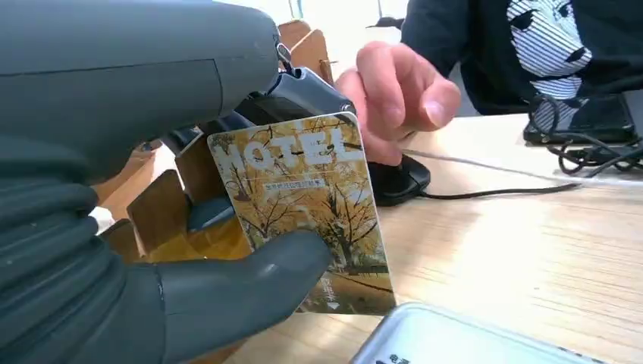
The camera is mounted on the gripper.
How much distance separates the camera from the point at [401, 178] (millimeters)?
234 mm
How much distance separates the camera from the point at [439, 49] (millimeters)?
523 mm
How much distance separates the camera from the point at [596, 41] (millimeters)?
496 mm
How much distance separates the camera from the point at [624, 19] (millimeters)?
486 mm
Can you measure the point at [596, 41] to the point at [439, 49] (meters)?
0.236 m
